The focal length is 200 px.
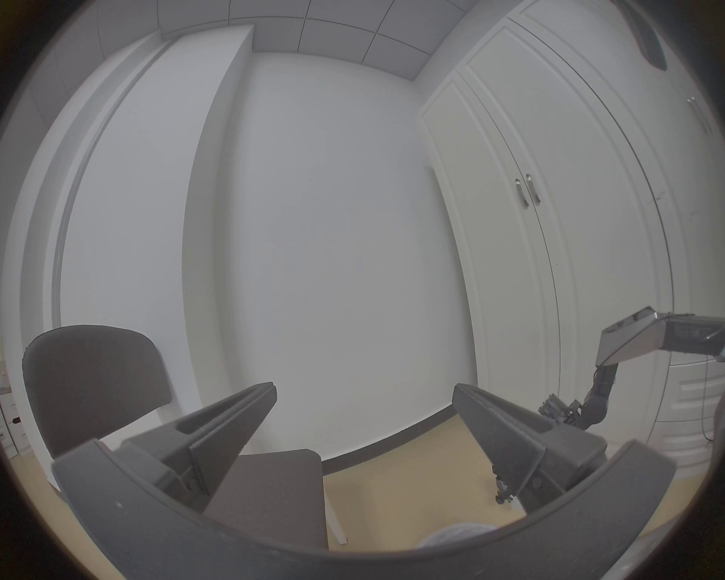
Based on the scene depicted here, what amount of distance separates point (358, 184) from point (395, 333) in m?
0.790

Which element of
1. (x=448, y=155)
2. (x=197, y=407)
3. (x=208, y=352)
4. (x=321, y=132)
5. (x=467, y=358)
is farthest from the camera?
(x=467, y=358)

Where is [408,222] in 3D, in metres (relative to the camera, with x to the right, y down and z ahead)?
(0.256, -0.382, 1.043)

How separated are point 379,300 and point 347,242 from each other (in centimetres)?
30.4

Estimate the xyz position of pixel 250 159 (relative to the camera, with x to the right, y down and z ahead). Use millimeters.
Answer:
(-550, -645, 762)

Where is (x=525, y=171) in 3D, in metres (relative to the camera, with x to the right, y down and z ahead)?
(0.570, -0.416, 0.486)

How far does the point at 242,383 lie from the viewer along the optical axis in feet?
2.142

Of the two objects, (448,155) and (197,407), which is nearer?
(197,407)

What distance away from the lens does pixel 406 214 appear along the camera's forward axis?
104.9 centimetres

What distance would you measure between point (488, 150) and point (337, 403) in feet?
4.047

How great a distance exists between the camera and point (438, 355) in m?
1.004

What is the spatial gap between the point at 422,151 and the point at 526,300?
1223 millimetres

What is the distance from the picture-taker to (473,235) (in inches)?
30.20

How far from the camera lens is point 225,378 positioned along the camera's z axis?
59.0 cm

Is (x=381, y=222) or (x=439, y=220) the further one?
(x=439, y=220)

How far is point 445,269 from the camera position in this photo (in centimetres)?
109.9

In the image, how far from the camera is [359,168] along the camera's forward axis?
97.8 centimetres

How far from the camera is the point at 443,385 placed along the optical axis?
0.994 meters

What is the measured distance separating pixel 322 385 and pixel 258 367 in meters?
0.274

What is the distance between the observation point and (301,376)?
743 millimetres

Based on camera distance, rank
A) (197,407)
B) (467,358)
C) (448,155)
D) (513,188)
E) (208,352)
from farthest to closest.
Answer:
(467,358) → (448,155) → (513,188) → (208,352) → (197,407)

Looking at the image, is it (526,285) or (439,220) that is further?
(439,220)

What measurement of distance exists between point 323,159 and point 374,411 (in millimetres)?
1294
